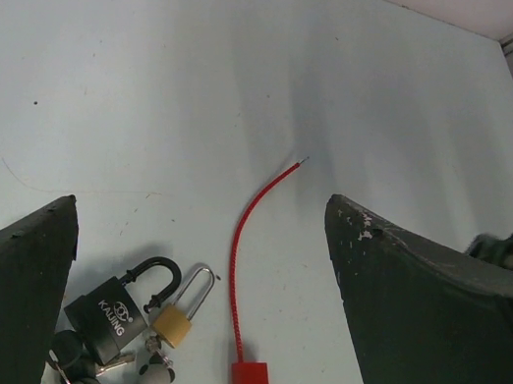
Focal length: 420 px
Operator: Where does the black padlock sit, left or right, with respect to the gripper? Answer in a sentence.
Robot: Pretty sure it's left.
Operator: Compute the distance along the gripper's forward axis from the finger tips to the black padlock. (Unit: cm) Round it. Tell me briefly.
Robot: Approx. 4 cm.
